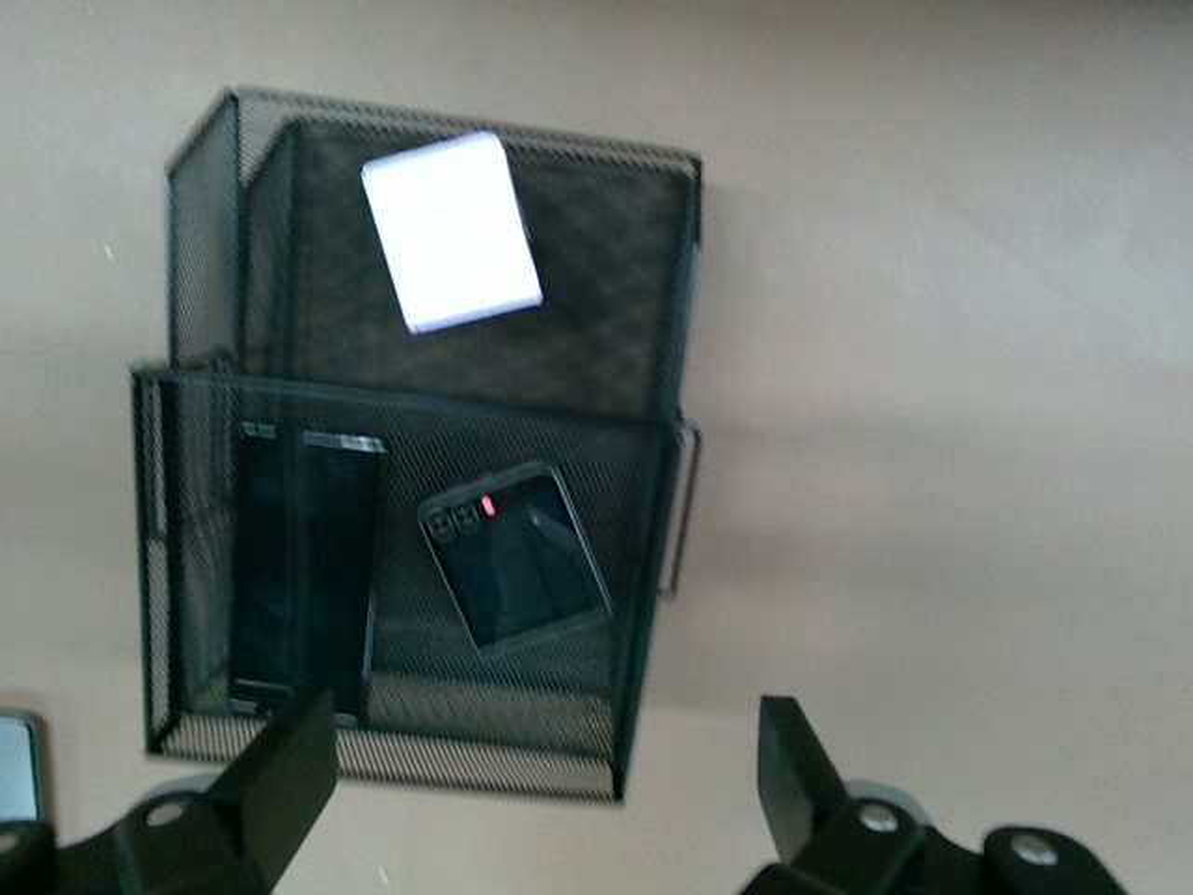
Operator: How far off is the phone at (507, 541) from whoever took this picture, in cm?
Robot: Looks like 34.7cm.
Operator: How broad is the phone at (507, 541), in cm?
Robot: About 7.2cm across.
